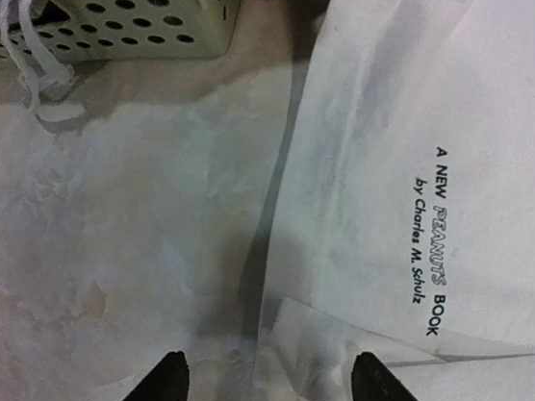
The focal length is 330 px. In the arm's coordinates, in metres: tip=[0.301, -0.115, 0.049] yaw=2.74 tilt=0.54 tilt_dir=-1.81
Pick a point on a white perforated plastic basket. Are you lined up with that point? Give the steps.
White perforated plastic basket: at (127, 14)
Going straight down, the gripper lands at: (280, 329)
Gap right in the image ≈ -0.059 m
Gap up in the image ≈ 0.129 m
Image right, in the arm's axes = (cos(yaw), sin(yaw)) = (cos(2.74), sin(2.74)) = (-0.920, 0.391)
Image up, in the arm's axes = (-sin(yaw), cos(yaw)) = (-0.391, -0.920)
Move = gap right * image right + gap up * image up = -0.059 * (-0.920, 0.391) + 0.129 * (-0.391, -0.920) = (0.004, -0.142) m
New position = tip + move = (0.301, -0.115) + (0.004, -0.142) = (0.305, -0.257) m
Distance to move = sqrt(0.004^2 + (-0.142)^2) = 0.142 m
Lined up (within 0.02 m)? 0.142 >= 0.02, so no
